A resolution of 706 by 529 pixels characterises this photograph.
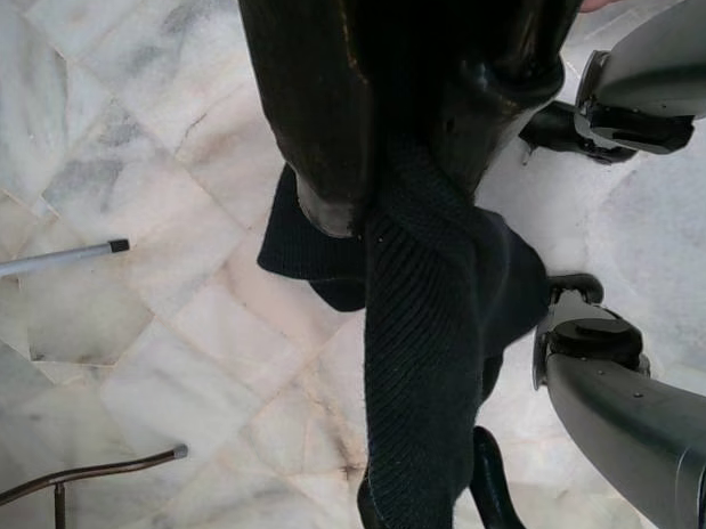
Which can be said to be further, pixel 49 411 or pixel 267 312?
pixel 49 411

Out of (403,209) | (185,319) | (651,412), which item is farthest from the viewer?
(185,319)

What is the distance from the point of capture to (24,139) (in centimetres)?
90.5

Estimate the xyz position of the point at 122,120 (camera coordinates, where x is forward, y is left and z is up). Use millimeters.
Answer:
(858, 436, 273)

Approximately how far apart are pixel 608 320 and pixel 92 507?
3.946 ft

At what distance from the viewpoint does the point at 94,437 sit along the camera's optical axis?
1.027 meters

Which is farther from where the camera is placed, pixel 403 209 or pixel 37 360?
pixel 37 360

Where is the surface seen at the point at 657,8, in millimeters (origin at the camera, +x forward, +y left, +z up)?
(664, -450, 379)

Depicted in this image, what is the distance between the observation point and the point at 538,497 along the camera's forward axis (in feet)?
2.804

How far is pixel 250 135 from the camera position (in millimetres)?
818

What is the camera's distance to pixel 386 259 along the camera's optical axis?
70 mm

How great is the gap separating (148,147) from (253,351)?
442 mm

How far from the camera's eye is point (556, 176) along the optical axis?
0.728 meters

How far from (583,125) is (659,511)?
372 millimetres

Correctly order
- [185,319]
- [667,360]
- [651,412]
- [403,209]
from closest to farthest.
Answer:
[403,209] → [651,412] → [667,360] → [185,319]

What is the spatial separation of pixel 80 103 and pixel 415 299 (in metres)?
1.007

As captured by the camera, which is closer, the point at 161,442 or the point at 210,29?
the point at 210,29

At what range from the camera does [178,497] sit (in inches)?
40.48

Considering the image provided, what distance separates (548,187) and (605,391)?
1.554ft

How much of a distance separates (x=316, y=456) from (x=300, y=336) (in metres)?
0.269

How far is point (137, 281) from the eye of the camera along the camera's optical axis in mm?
923

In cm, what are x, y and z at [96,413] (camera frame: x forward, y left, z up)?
(101.2, 57.7, -33.5)

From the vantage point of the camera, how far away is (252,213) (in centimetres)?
84.9
